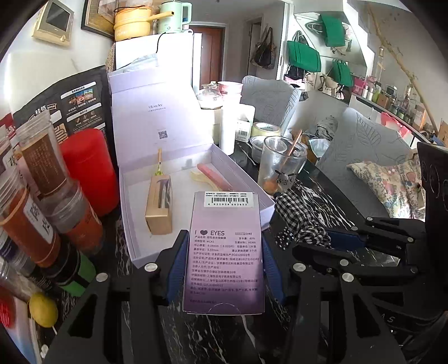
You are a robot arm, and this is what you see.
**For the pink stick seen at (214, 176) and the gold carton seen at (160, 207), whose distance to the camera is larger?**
pink stick

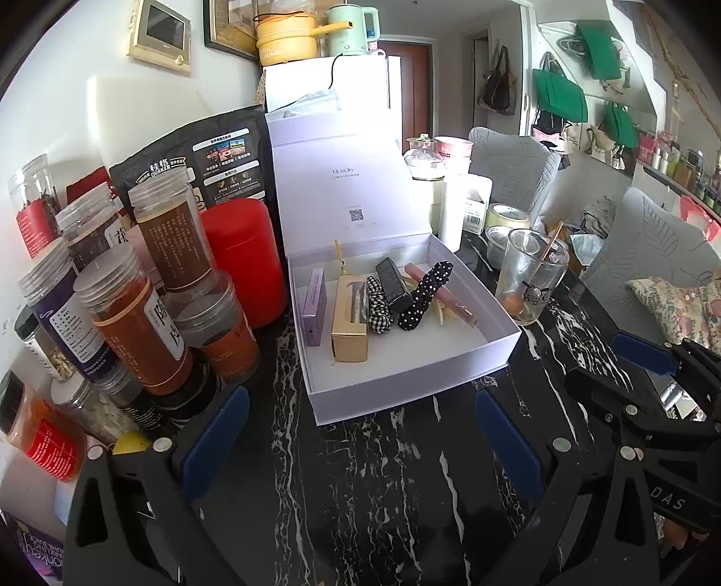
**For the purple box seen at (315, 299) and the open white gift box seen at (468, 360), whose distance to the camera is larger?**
purple box

